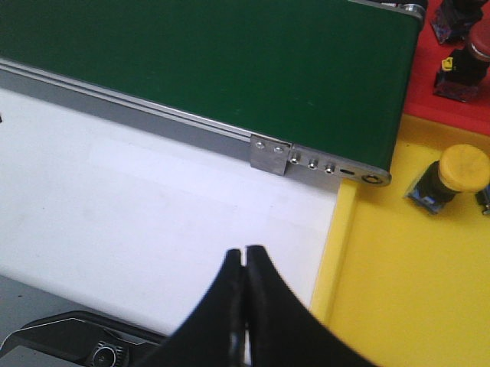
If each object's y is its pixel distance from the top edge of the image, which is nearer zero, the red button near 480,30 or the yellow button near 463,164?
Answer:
The red button
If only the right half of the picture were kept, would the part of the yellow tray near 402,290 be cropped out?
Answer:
No
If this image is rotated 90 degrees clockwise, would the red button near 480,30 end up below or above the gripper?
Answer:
Below
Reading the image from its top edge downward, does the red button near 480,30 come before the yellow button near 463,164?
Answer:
Yes
